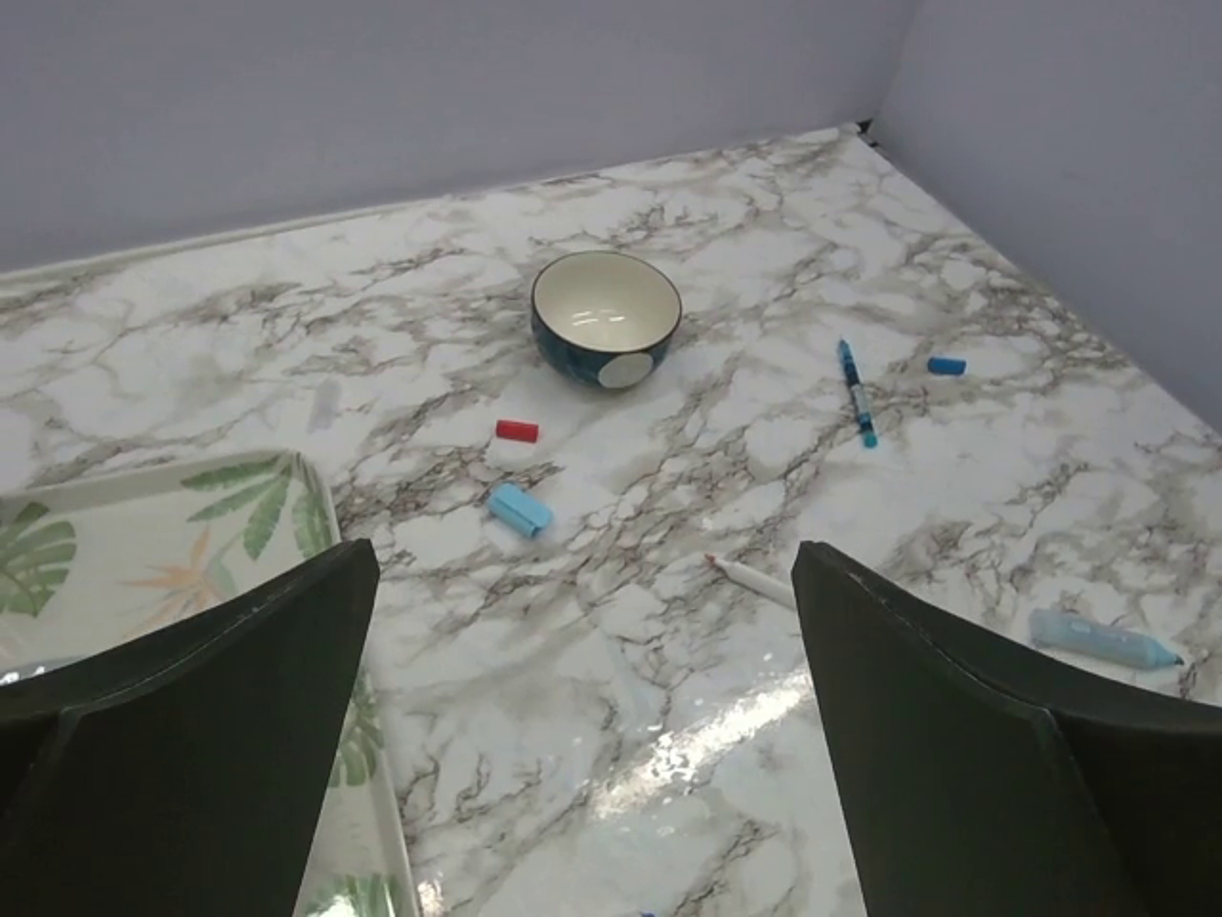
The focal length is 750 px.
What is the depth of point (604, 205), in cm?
73.8
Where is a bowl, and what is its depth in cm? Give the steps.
Position in the image: (604, 306)
Edges: (530, 294), (668, 340)
Size in the image = sqrt((668 - 530)^2 + (340 - 294)^2) = 145 px
Actual size: about 10.7 cm
Distance = focal length * actual size / size in the image = 750 * 10.7 / 145 = 55.3 cm
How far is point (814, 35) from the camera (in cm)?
79.0
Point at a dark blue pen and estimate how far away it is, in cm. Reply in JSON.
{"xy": [846, 354], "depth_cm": 64.6}
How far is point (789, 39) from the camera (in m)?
0.779
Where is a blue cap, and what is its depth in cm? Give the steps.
Position in the image: (510, 505)
Edges: (494, 492), (544, 527)
Size in the image = sqrt((544 - 494)^2 + (527 - 492)^2) = 61 px
Actual size: about 4.2 cm
Distance = focal length * actual size / size in the image = 750 * 4.2 / 61 = 51.6 cm
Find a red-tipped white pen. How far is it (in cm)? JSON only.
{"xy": [749, 577], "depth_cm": 49.4}
